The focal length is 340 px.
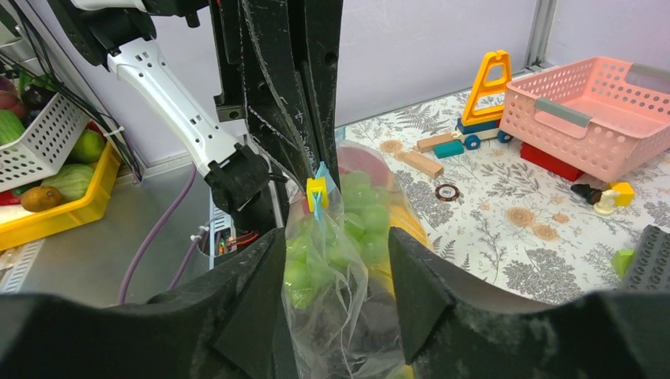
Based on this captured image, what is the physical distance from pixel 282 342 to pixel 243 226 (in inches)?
8.00

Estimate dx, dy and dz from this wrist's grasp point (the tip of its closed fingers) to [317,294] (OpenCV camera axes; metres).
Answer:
(-0.009, 0.030, 0.015)

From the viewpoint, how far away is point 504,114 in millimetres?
578

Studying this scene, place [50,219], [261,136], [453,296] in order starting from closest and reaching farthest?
[453,296] → [261,136] → [50,219]

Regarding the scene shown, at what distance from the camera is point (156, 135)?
2.488ft

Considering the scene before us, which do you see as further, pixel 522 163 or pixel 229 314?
pixel 522 163

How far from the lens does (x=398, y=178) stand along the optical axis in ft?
2.04

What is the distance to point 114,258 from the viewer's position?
0.60 metres

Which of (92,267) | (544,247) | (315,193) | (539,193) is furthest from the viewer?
(92,267)

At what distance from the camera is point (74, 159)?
713mm

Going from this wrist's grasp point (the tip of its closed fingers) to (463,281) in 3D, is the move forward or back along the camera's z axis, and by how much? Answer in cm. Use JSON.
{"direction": "back", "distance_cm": 6.1}

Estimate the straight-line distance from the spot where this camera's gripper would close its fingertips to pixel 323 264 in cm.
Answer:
2.0

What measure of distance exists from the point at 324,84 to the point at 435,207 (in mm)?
419

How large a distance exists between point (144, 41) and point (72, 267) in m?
0.42

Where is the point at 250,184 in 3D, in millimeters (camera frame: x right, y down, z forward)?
(-128, -13, 495)

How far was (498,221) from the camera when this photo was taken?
51.5 centimetres

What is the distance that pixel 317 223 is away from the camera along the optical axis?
16.4 cm

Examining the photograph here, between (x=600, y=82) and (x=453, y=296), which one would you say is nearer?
(x=453, y=296)

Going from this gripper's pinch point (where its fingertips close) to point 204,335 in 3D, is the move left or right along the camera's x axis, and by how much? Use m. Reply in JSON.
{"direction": "left", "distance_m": 0.025}

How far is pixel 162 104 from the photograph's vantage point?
45.4 cm

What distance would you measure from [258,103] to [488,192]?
18.28 inches

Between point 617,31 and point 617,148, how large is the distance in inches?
15.57

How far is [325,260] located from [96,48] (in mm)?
454

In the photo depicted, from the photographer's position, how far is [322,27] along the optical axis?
0.567 ft

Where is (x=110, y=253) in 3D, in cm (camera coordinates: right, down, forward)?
(-41.0, 10.7, 60.9)

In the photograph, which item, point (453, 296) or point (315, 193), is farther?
point (315, 193)

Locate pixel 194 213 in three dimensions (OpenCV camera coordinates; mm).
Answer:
(-273, 38, 647)
